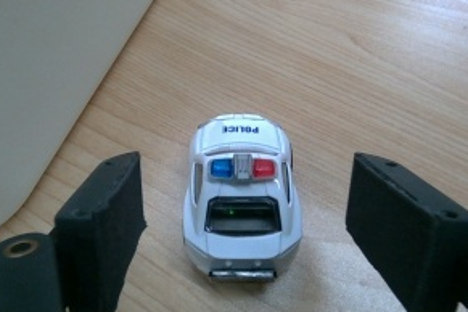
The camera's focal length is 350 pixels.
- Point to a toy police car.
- (242, 195)
